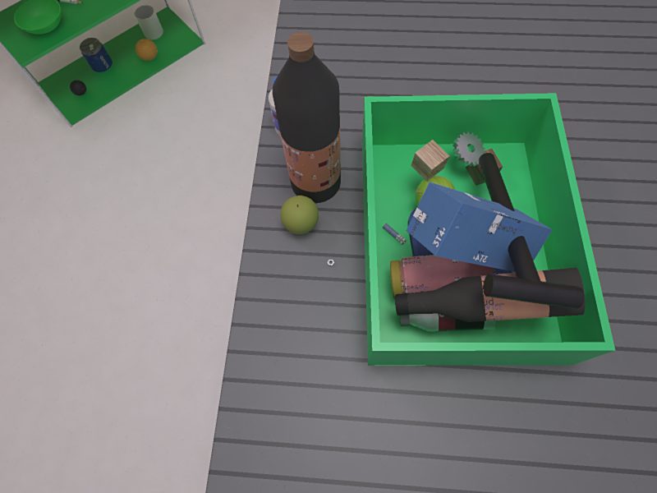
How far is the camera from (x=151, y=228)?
1582mm

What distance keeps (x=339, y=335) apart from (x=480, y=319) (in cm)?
21.6

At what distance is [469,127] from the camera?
31.49 inches

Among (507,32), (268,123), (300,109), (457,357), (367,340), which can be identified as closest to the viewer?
(300,109)

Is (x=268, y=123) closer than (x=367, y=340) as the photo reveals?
No

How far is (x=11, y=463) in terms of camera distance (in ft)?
4.307

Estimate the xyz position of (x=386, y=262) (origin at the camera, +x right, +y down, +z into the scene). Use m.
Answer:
(0.094, 0.026, 0.759)

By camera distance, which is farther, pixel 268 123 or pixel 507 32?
pixel 507 32

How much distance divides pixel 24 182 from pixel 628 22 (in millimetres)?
1852

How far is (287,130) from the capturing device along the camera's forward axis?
0.635m

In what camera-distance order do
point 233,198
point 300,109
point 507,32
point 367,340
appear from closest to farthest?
point 300,109
point 367,340
point 507,32
point 233,198

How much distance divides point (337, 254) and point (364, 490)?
0.347 metres

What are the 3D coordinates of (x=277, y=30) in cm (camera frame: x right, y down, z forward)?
(-10.6, -44.5, 96.8)

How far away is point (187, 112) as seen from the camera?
69.55 inches

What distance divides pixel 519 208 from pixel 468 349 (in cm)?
31.6

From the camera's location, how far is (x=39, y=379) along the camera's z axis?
140.0 cm

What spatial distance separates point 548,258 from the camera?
74.5 cm

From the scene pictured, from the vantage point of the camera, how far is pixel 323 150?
67.2 cm

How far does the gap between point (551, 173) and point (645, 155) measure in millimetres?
234

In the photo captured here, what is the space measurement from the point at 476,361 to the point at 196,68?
5.376 ft

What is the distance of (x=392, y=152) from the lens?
84.1 centimetres

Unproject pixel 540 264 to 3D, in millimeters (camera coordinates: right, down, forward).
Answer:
(339, 30, 749)
